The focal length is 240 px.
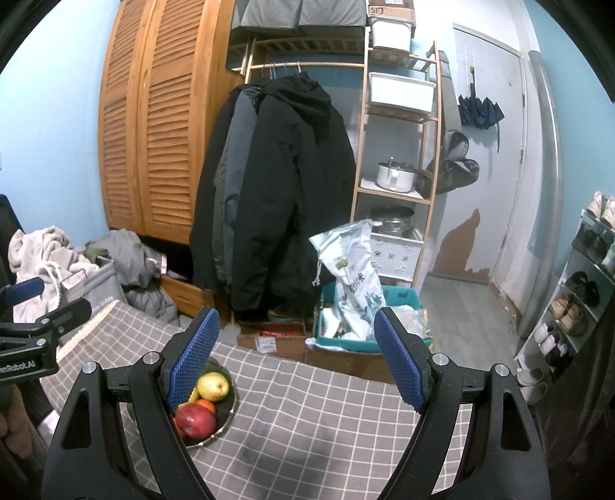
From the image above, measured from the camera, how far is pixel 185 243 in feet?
2.924

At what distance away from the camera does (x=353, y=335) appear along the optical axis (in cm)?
66.4

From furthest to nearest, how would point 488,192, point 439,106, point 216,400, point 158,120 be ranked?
point 488,192, point 158,120, point 439,106, point 216,400

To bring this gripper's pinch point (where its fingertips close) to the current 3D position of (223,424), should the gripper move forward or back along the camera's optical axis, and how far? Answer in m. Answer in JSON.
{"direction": "forward", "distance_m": 0.197}

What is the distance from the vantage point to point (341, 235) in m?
0.664

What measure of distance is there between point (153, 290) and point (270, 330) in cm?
58.9

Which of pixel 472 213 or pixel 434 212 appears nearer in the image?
pixel 434 212

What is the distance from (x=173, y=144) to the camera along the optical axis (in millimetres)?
731

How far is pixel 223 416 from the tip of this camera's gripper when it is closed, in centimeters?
38.4

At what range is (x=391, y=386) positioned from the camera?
43.0cm

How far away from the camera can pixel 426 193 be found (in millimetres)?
813

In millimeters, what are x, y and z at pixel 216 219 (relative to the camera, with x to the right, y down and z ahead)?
(-253, -91, 707)

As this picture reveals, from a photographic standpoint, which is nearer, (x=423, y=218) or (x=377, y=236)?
(x=377, y=236)

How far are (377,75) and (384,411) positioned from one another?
936 mm

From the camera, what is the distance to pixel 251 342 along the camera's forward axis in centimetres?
84.2

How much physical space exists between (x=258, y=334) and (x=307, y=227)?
0.526 meters

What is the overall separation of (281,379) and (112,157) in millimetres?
1204

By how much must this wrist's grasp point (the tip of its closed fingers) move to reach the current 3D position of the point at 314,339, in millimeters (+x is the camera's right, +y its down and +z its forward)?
(50, 229, 529)

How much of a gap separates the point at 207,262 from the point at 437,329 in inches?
47.78

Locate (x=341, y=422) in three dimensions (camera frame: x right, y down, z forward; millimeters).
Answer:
(88, 348, 376)

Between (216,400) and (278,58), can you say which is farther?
(278,58)

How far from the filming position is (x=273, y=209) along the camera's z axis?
657 mm

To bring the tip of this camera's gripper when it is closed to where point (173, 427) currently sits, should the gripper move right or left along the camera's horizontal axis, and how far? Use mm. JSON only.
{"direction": "left", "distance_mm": 37}

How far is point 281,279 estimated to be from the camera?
2.662ft

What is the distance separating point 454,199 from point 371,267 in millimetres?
1130

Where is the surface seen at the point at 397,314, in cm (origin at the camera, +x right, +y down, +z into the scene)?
(29.5, 19.4, 63.8)

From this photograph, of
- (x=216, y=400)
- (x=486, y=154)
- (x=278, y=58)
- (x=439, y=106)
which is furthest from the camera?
(x=486, y=154)
